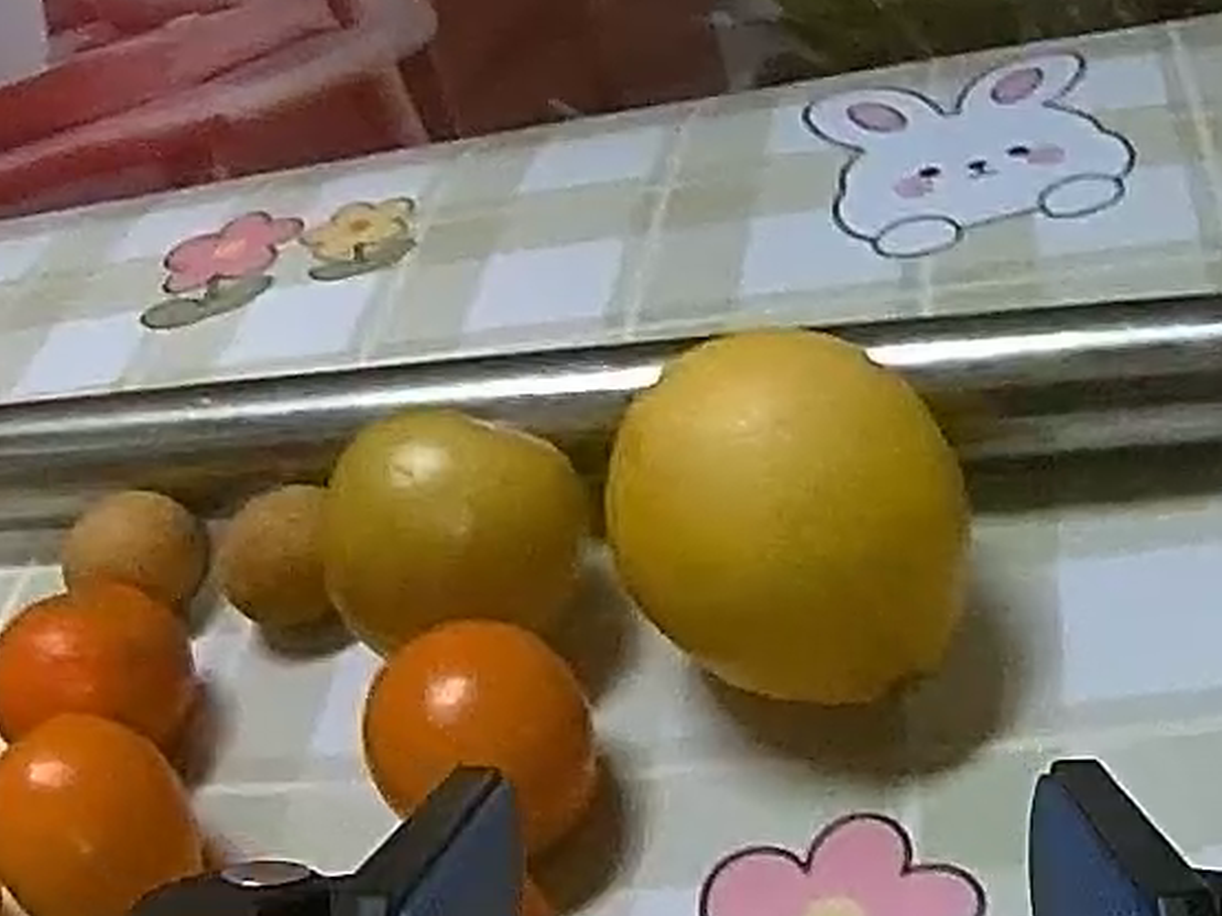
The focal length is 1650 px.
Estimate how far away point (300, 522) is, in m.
0.314
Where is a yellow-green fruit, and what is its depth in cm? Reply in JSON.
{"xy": [452, 520], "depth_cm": 28.1}
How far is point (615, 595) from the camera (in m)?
0.310
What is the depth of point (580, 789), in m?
0.261
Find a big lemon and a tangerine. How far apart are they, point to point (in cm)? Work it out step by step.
Big lemon: at (782, 489), depth ≈ 25.4 cm
Tangerine: at (465, 699), depth ≈ 25.5 cm
Difference in the image plane ≈ 6.0 cm
Depth difference = 25.5 − 25.4 = 0.1 cm
Straight-line distance = √(difference in the image plane² + depth difference²) = √(6.0² + 0.1²) = 6.0 cm
